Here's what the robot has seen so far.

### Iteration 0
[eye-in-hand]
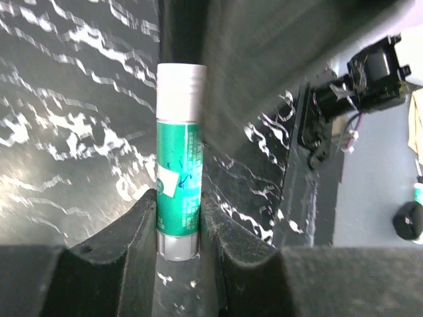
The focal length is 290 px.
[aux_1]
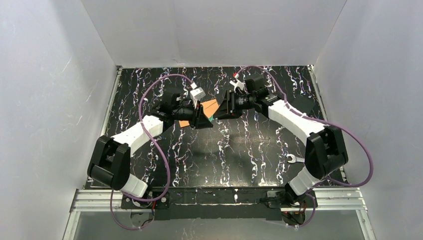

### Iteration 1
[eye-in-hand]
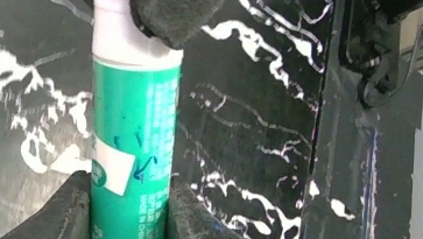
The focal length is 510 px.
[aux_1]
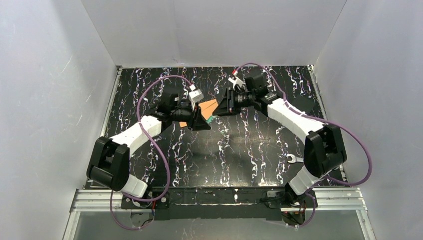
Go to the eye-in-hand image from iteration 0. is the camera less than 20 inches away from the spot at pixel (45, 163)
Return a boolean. true
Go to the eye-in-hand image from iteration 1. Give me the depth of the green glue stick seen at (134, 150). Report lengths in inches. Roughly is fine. 4 inches
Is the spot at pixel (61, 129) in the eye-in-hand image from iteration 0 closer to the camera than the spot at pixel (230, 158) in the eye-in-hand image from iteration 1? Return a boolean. true
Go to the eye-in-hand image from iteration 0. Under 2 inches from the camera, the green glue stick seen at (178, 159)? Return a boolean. false
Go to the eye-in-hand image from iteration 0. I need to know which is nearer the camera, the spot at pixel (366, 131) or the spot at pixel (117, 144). the spot at pixel (117, 144)
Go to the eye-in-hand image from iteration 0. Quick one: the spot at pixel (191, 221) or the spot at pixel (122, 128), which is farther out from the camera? the spot at pixel (122, 128)
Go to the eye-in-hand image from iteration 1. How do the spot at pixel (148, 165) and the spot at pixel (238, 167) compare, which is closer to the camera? the spot at pixel (148, 165)
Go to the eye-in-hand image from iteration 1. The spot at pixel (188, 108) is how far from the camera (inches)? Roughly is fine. 14 inches
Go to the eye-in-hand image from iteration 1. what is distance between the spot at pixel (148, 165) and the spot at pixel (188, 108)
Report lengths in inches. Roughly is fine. 10 inches
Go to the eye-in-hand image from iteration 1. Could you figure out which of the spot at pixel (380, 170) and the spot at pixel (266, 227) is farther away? the spot at pixel (380, 170)
